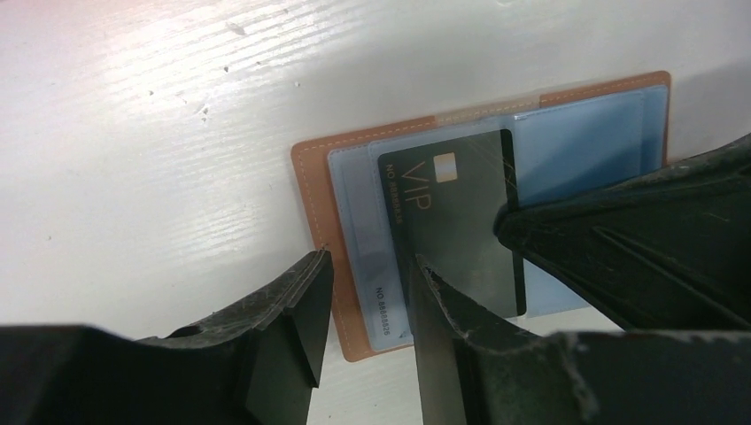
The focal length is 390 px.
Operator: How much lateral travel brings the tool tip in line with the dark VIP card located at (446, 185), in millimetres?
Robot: 31 millimetres to the right, more or less.
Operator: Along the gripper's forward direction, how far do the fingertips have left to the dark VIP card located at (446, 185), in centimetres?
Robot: Approx. 2.9 centimetres.
